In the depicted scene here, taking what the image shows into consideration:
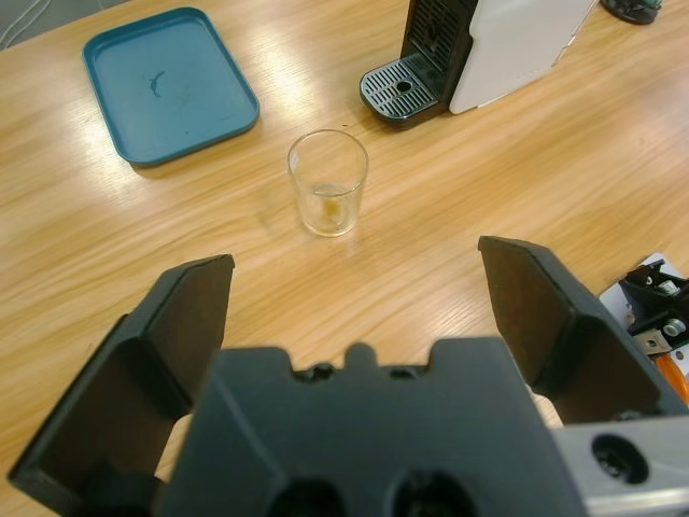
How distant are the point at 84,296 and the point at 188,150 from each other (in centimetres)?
19.0

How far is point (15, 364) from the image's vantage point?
29.0 cm

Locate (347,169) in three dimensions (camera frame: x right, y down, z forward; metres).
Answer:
(-0.005, -0.124, 0.362)

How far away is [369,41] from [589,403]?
527 mm

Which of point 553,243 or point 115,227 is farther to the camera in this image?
point 553,243

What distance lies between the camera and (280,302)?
1.065 feet

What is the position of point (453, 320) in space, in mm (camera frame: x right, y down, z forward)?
(105, 42, 329)

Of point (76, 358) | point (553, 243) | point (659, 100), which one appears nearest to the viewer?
point (76, 358)

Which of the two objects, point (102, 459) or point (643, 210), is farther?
point (643, 210)

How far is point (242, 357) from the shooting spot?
0.186 ft

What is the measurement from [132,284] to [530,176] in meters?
0.464

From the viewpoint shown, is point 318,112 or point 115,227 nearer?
point 115,227

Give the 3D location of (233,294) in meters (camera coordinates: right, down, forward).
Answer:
(-0.121, 0.015, 0.325)

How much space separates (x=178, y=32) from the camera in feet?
1.420

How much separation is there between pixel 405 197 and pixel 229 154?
21.3 centimetres

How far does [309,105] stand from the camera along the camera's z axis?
408 millimetres

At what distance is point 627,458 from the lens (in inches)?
1.82

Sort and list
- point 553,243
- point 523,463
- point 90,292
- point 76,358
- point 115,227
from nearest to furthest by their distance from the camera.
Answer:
point 523,463, point 76,358, point 90,292, point 115,227, point 553,243

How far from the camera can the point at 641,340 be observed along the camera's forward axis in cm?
30.5

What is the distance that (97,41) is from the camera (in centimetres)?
41.1

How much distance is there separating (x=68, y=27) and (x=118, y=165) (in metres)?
0.274

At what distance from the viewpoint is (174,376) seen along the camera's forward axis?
8.1cm

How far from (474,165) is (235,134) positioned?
291 mm
